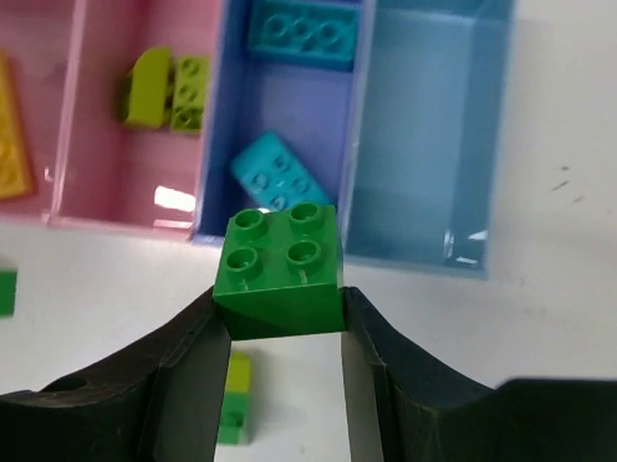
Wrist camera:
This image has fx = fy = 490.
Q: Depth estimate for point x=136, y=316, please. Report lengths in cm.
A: Looks like 32.0 cm.
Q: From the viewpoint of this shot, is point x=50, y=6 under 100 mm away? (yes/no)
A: No.
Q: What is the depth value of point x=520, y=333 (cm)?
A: Close to 31.2 cm.
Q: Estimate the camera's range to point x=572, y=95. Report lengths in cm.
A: About 31.5 cm.
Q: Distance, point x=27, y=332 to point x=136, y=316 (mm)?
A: Approximately 75 mm.
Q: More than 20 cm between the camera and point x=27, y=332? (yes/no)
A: Yes.
